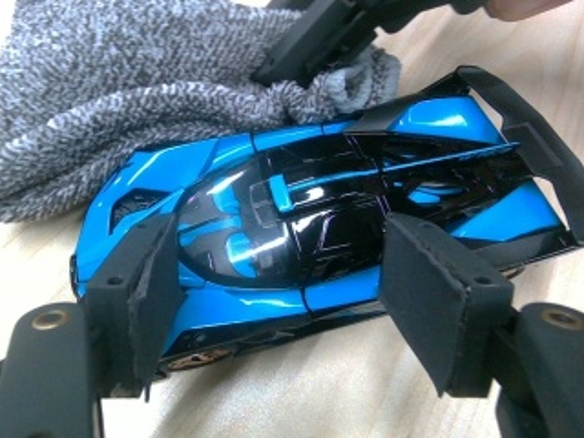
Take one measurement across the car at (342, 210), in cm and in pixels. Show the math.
Real span ~ 13.8 cm
Edges: (74, 284), (567, 150)
Apparent span = sqrt((567 - 74)**2 + (284 - 150)**2) = 511 px
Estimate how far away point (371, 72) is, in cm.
13.3
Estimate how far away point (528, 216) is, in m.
0.10
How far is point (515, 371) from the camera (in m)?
0.06
